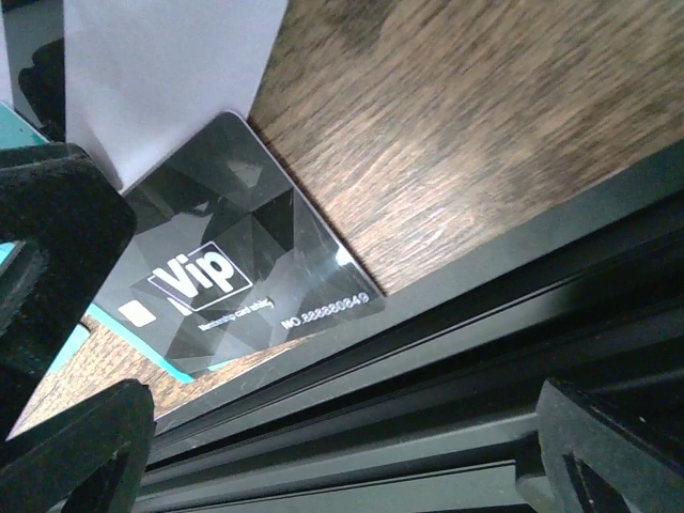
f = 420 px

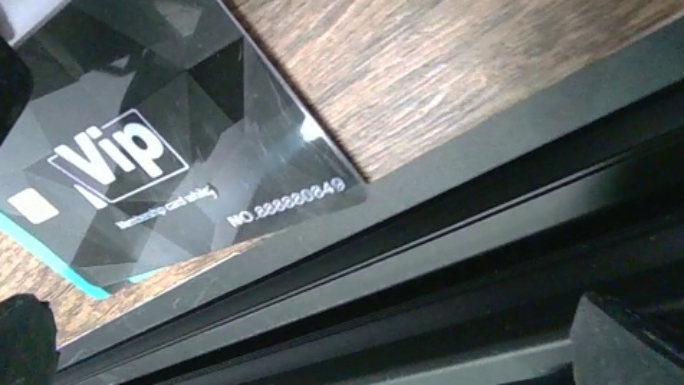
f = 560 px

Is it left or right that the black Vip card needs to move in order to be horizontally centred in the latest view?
Right
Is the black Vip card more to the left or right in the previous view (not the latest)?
Left
